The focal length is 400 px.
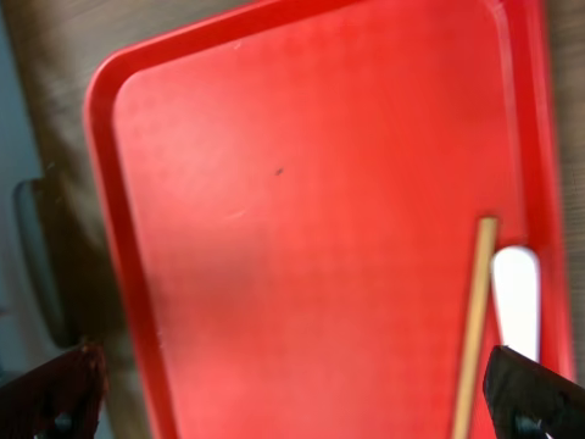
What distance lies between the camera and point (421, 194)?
238 millimetres

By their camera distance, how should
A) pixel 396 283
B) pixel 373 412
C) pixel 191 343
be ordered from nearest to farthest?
1. pixel 396 283
2. pixel 373 412
3. pixel 191 343

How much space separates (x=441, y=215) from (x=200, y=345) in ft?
0.679

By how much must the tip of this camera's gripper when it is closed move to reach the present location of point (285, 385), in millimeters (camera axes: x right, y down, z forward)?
(-5, 89, 198)

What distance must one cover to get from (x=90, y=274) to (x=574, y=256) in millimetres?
357

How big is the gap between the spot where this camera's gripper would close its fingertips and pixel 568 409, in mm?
55

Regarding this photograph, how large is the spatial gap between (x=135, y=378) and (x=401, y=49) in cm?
33.3

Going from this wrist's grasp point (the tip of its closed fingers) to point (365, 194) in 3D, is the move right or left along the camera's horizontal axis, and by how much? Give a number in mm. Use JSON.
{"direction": "right", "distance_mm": 45}

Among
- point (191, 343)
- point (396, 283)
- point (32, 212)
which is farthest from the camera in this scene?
point (32, 212)

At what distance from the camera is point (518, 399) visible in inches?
3.19

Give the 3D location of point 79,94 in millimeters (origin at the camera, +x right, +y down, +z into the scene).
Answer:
(-170, -100, 316)

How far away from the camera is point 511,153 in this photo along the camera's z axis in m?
0.218

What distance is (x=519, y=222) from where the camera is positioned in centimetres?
22.2

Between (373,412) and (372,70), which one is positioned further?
(373,412)

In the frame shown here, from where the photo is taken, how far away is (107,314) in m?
0.344

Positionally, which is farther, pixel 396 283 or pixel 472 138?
pixel 396 283

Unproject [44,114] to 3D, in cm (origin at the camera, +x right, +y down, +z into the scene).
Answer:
(-20.9, -8.9, 33.2)

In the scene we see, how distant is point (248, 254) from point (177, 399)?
149 mm

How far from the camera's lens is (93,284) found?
34.5cm

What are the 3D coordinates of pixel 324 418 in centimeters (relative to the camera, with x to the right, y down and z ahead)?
(2.4, 14.5, 28.6)

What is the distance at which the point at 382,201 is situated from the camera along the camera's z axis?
24.7cm

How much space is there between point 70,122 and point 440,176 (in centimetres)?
29.0

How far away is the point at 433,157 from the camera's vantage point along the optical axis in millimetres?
232

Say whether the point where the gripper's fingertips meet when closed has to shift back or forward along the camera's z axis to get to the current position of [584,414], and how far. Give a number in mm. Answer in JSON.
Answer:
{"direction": "back", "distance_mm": 31}

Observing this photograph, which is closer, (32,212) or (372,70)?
(372,70)

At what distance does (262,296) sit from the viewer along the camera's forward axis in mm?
287
